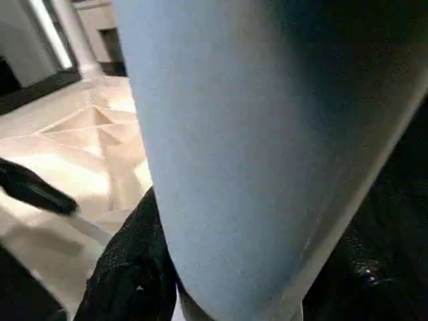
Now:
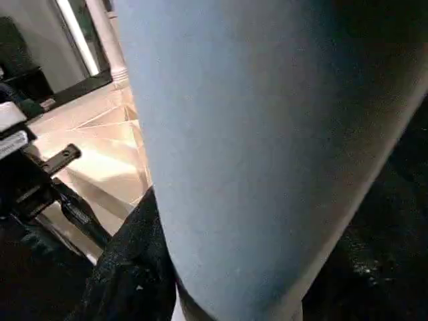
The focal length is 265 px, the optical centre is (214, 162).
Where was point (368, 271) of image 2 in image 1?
on the gripper
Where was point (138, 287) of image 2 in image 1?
on the gripper
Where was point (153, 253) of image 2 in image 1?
on the gripper
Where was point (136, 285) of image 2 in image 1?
on the gripper
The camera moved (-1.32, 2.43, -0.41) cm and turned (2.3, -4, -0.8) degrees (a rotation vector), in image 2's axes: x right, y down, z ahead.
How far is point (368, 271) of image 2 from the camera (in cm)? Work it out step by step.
Match in image 1: it moves with the camera, so can't triangulate
Estimated depth ≈ 6.8 cm
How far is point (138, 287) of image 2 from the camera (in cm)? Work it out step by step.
Match in image 1: it moves with the camera, so can't triangulate
Estimated depth ≈ 6.5 cm
